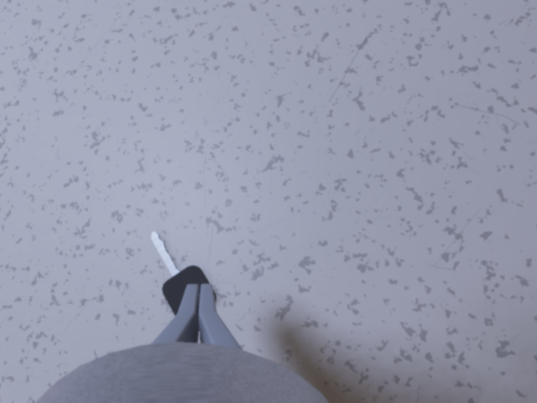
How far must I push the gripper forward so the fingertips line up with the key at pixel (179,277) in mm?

66mm

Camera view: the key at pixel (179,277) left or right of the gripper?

left

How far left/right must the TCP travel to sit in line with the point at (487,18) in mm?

right: 164mm

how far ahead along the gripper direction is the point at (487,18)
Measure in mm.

105mm

